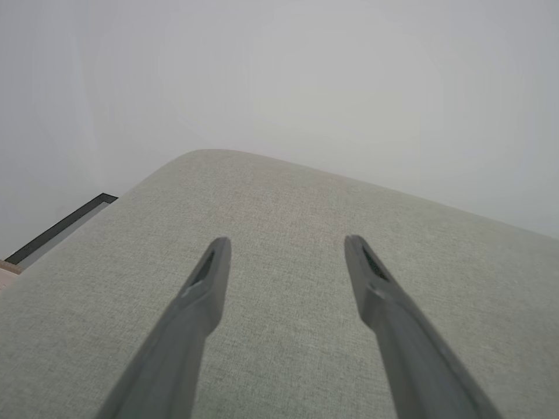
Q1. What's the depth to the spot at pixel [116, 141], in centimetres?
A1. From where the picture was taken, the spot at pixel [116, 141] is about 66.3 centimetres away.

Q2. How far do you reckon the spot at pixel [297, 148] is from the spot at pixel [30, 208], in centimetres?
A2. The 3D distance between the spot at pixel [297, 148] and the spot at pixel [30, 208] comes to 58.8 centimetres.

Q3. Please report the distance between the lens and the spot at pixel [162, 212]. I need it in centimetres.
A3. The camera is separated from the spot at pixel [162, 212] by 30.6 centimetres.

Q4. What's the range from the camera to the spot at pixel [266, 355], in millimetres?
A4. The spot at pixel [266, 355] lies at roughly 198 millimetres from the camera.

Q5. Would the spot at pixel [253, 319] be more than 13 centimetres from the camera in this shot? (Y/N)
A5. Y

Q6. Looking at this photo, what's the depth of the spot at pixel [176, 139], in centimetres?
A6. The camera sees the spot at pixel [176, 139] at a depth of 63.1 centimetres.

